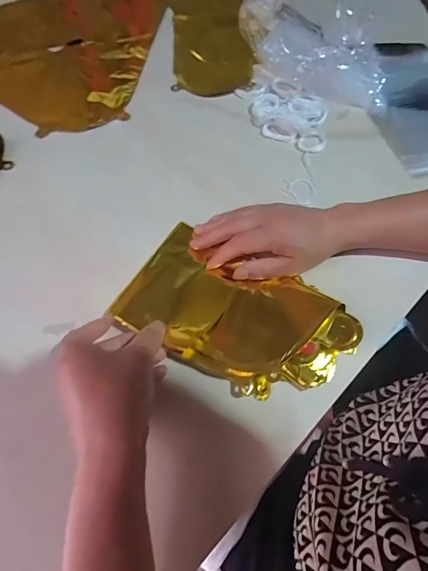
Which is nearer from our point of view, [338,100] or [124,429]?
[124,429]

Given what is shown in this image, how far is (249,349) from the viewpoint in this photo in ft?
1.105

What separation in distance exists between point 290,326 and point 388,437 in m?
0.136

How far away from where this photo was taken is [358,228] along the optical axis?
1.136 feet

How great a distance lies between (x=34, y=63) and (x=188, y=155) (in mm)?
285

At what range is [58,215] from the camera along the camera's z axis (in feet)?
1.444

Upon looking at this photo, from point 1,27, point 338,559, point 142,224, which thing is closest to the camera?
point 338,559

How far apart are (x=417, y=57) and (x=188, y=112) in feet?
1.259

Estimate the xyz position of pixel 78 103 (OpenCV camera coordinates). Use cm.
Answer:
(-18.3, -25.3, 49.2)

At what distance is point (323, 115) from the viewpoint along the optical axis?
0.454m

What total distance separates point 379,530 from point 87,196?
17.18 inches

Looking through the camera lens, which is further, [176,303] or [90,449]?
[176,303]

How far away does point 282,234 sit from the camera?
1.135ft

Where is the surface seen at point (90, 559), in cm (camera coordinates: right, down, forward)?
(-6.3, 14.3, 20.5)

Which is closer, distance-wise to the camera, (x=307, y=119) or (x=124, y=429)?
(x=124, y=429)

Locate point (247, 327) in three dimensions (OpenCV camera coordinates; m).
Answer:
(0.035, 0.040, 0.349)

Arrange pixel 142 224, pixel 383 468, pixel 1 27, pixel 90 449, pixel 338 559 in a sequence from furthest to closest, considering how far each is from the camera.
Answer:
1. pixel 1 27
2. pixel 142 224
3. pixel 383 468
4. pixel 338 559
5. pixel 90 449

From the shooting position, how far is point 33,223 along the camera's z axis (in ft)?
1.434

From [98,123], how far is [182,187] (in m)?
0.148

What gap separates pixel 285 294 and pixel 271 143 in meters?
0.222

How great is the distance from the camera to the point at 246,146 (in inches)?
17.99

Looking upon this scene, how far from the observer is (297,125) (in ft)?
1.486

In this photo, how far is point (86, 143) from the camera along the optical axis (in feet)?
1.525
